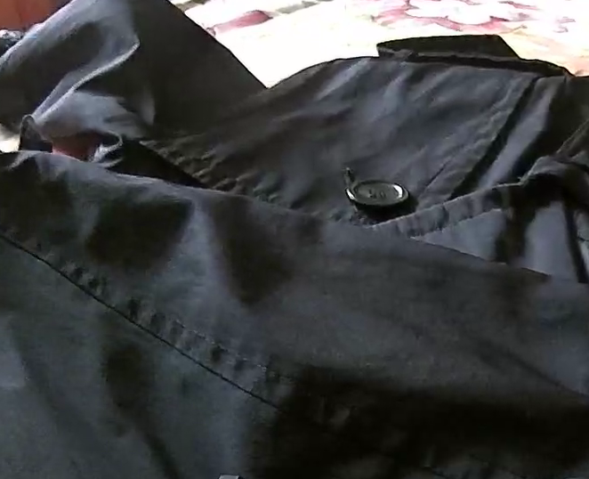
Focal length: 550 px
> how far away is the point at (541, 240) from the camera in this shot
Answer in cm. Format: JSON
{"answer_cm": 19.1}
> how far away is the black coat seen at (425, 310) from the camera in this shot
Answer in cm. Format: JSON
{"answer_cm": 14.6}
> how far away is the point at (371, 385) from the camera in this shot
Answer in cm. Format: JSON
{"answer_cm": 12.7}
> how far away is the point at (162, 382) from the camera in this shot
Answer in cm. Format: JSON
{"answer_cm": 13.8}
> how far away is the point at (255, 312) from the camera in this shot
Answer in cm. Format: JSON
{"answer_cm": 14.7}
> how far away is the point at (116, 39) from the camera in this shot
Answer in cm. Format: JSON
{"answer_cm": 30.0}
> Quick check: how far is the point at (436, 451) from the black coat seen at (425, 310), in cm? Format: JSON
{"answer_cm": 4.1}
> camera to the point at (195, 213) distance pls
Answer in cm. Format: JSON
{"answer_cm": 17.5}
